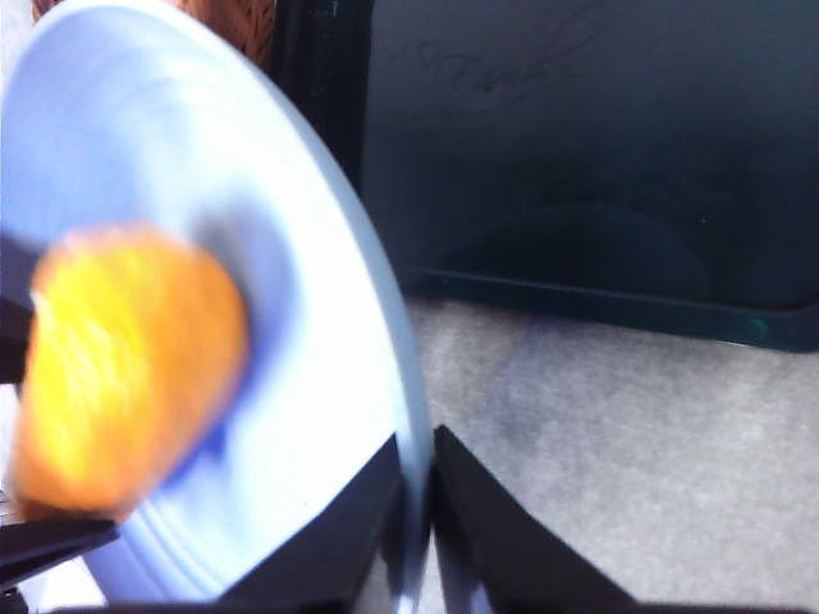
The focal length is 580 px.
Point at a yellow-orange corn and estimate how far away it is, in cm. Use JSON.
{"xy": [120, 357], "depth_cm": 14.4}
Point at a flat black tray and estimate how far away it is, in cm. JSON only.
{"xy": [575, 165], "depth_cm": 20.7}
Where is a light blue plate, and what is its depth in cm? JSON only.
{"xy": [307, 256], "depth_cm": 13.5}
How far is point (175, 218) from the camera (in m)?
0.164
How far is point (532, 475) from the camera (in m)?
0.212
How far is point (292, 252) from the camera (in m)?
0.138
